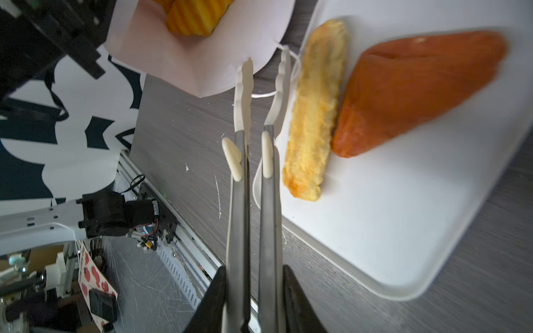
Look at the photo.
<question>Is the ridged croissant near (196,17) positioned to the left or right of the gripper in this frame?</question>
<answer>That's left.</answer>
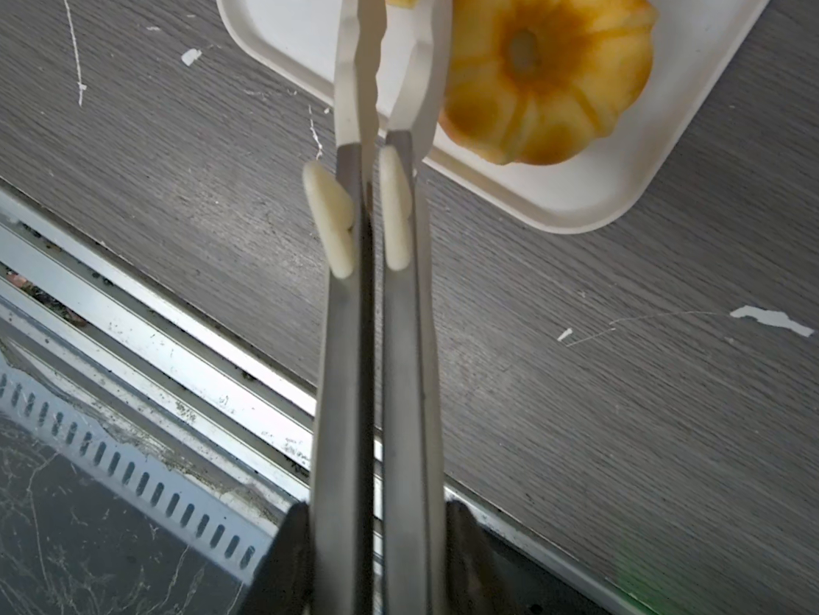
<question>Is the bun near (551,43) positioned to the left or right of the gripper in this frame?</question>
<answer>That's right.</answer>
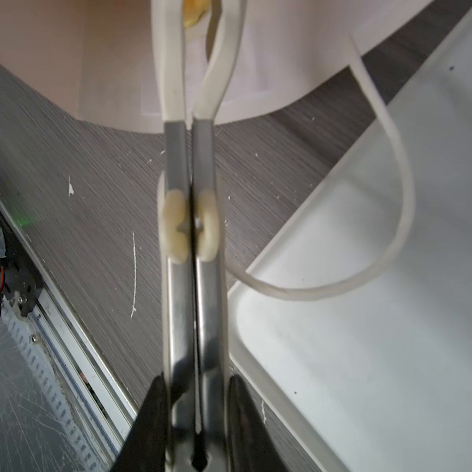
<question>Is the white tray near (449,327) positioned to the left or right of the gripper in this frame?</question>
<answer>That's right.</answer>
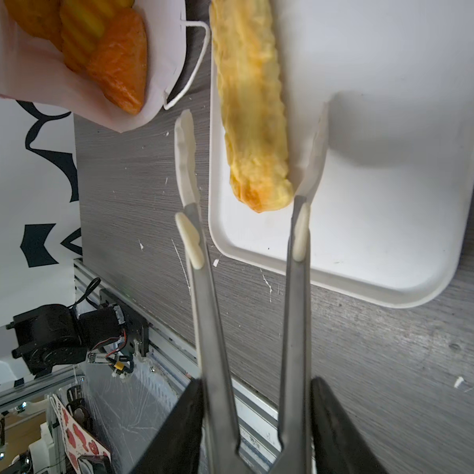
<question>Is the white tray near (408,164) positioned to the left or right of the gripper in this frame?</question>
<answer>That's right.</answer>
